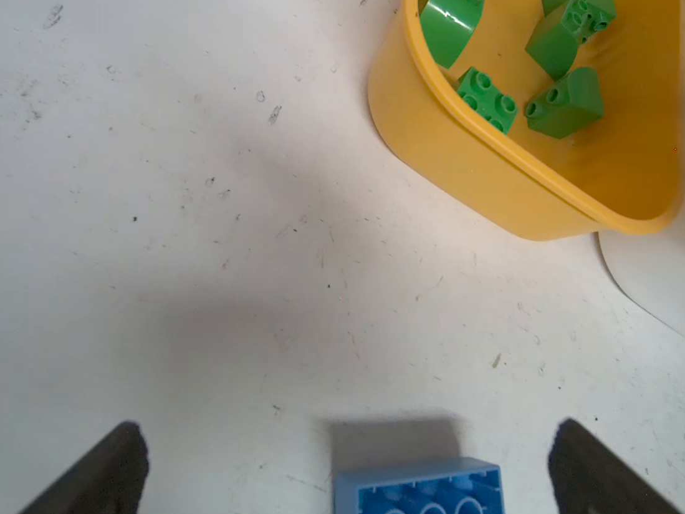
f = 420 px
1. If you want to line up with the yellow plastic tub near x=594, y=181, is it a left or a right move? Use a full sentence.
To grasp the yellow plastic tub, the jaws have to slide right.
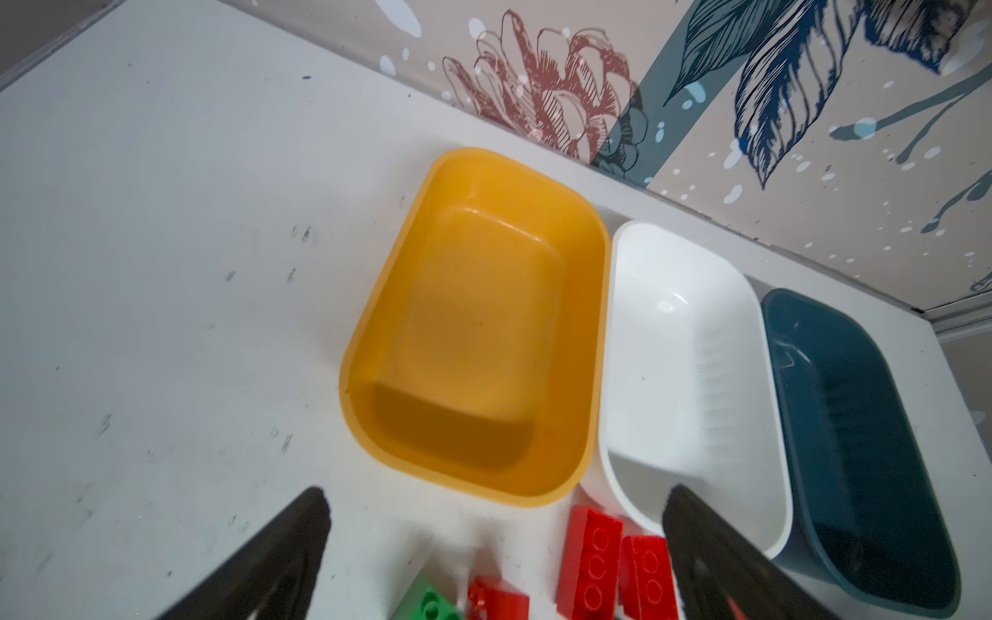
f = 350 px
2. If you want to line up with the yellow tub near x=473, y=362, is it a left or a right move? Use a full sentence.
To grasp the yellow tub near x=473, y=362, the jaws have to slide left.
